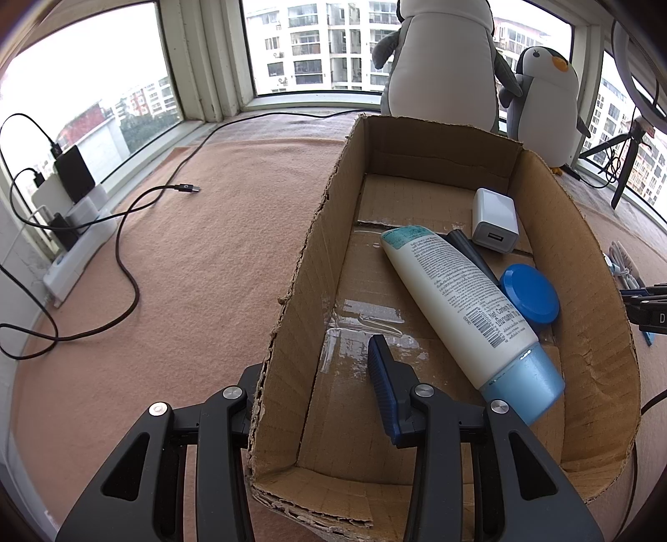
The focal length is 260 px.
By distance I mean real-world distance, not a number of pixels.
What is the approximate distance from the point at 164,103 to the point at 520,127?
618mm

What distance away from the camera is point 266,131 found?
1.145ft

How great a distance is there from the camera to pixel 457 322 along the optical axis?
0.349 ft

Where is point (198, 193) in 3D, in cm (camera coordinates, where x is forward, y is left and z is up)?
(24.4, 14.2, 9.2)

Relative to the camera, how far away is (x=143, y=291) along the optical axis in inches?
6.58

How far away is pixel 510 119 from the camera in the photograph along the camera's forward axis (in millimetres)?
272

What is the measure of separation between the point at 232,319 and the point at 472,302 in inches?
5.34

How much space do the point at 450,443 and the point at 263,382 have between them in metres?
0.055

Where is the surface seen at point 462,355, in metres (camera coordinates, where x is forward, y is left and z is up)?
(0.101, -0.061, -0.035)

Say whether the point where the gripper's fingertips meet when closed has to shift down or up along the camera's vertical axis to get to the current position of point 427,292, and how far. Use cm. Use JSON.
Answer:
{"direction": "up", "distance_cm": 2.8}

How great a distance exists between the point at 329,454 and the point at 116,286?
0.217m

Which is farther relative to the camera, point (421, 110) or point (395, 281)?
point (421, 110)

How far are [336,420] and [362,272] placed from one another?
3.57 inches

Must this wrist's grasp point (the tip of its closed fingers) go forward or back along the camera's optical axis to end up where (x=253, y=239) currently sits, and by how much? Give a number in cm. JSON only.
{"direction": "forward", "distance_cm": 6.1}

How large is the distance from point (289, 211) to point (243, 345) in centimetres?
11.9

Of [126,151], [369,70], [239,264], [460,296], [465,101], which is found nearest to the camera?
[460,296]

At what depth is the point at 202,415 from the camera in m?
0.063

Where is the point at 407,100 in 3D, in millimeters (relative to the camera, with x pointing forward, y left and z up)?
(269, -104, 235)

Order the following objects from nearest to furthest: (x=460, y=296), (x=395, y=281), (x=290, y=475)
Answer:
1. (x=290, y=475)
2. (x=460, y=296)
3. (x=395, y=281)

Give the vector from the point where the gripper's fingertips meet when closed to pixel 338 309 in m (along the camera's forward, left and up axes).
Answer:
(0.015, -0.005, 0.016)

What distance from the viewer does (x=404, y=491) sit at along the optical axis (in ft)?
0.264

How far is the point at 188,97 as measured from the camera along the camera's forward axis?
0.356 metres

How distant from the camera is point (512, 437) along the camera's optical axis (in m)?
0.050

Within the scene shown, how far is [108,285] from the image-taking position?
172 millimetres

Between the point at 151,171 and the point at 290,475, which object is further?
the point at 151,171

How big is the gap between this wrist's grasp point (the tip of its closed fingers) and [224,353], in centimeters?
6.2
